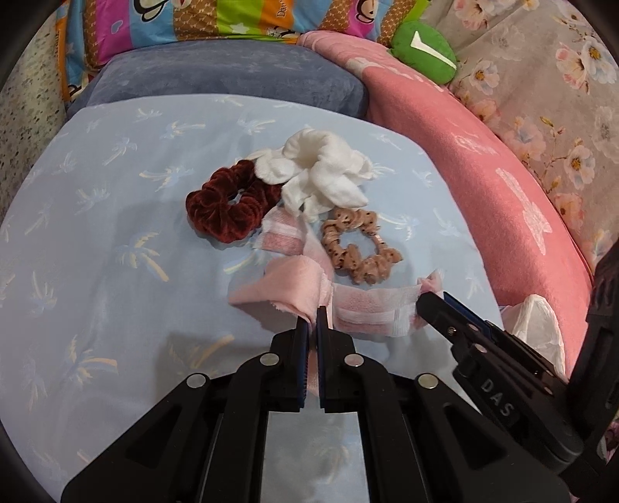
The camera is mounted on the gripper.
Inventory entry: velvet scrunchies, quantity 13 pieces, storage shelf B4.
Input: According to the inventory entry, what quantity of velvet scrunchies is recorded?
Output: 13 pieces
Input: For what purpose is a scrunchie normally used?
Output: A scrunchie is normally used to tie back hair.
Input: By what amount is the spot at pixel (151,122) deeper than the pink-and-white cloth at (359,309)?
Output: Around 71 mm deeper.
Input: i need the depth for the crumpled white cloth at (321,174)
Output: The depth is 169 mm.
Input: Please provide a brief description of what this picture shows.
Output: A black gripper holds a strip of pink fabric above a light blue patterned surface on which several hair scrunchies lie, with colourful and floral fabrics in the background.
